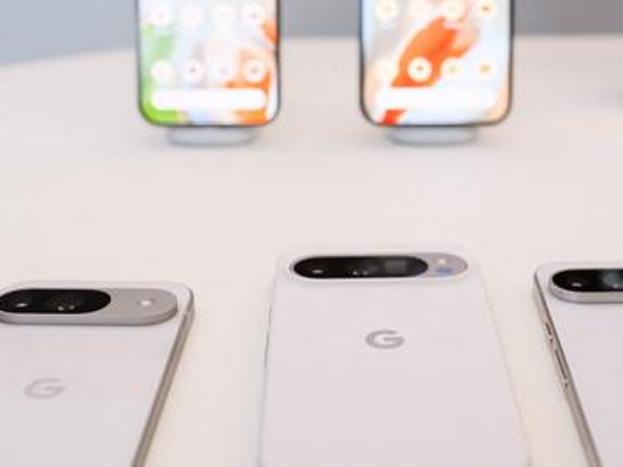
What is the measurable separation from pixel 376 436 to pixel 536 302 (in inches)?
6.4

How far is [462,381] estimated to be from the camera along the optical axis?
439mm

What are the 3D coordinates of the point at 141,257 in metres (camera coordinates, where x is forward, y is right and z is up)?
(0.61, -0.08, -0.01)

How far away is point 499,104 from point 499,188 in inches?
3.7

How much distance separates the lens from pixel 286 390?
1.43 feet

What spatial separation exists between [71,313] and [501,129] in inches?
15.6

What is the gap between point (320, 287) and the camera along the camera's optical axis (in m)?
0.52

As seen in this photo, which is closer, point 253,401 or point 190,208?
point 253,401

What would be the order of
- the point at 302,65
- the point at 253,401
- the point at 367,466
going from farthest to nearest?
the point at 302,65 → the point at 253,401 → the point at 367,466

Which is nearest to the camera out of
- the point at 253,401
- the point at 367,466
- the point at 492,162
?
the point at 367,466

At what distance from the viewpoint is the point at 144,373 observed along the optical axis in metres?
0.46

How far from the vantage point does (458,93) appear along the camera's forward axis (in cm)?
77

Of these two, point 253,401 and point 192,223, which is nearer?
point 253,401

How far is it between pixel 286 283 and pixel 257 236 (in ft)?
0.37

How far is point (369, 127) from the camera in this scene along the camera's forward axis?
821mm

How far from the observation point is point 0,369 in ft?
1.51

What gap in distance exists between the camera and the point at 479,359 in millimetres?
456

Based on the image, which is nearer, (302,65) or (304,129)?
(304,129)

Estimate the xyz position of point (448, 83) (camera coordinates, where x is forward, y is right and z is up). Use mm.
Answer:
(776, 86, 94)

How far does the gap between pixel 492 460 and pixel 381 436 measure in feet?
0.12

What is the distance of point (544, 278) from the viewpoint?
20.6 inches

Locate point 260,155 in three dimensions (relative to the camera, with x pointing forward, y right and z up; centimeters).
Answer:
(77, -3, 5)

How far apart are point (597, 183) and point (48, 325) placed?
347mm
